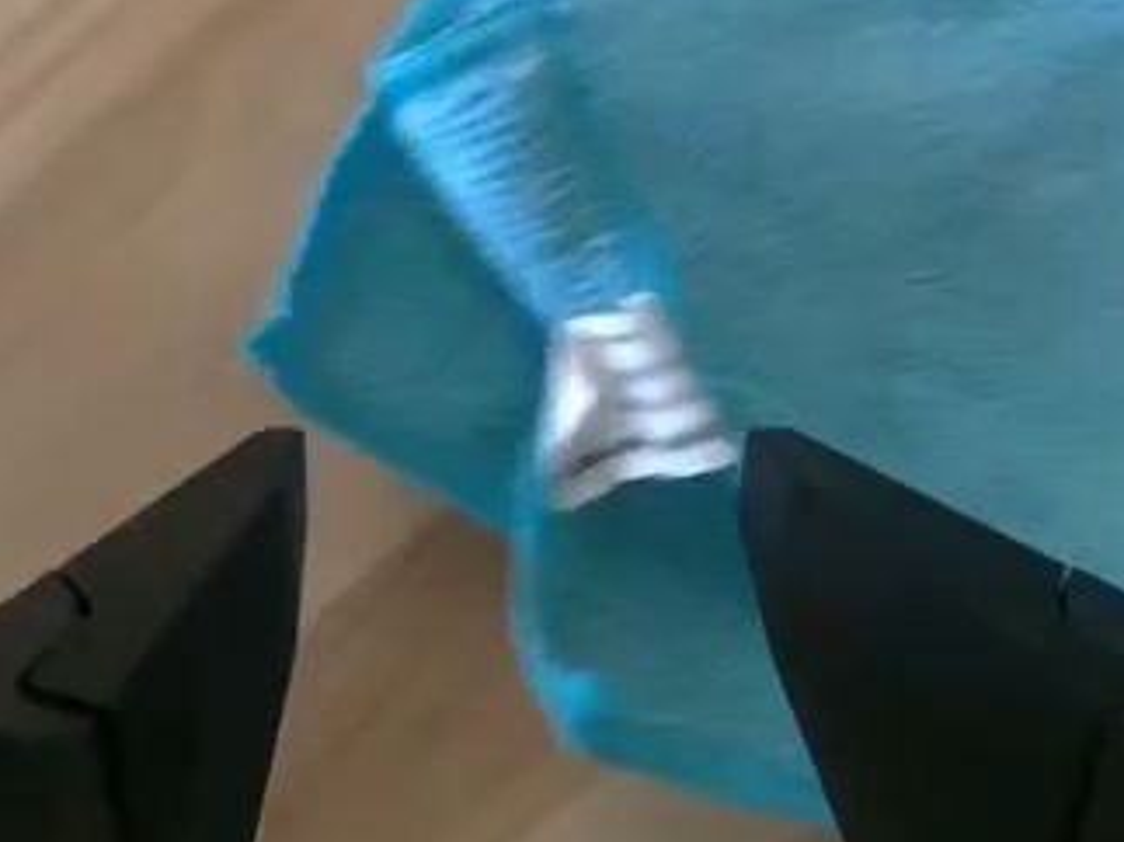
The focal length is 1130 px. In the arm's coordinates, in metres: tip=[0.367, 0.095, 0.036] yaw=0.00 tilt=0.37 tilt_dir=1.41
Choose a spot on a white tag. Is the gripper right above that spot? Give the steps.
White tag: pixel (624, 405)
Where the gripper would land: (502, 438)
Error right in the picture: about 0.012 m
Error up in the picture: about 0.006 m
Picture right, in the arm's axes = (cos(yaw), sin(yaw)) = (cos(0.00), sin(0.00)) = (1.000, 0.000)
Picture up, in the arm's axes = (-sin(yaw), cos(yaw)) = (0.000, 1.000)
Move = error right * picture right + error up * picture up = 0.012 * (1.000, 0.000) + 0.006 * (0.000, 1.000) = (0.012, 0.006) m
Goal = tip + move = (0.367, 0.095) + (0.012, 0.006) = (0.379, 0.101) m
Distance to move = sqrt(0.012^2 + 0.006^2) = 0.013 m
Lined up (within 0.02 m)? 0.013 < 0.02, so yes
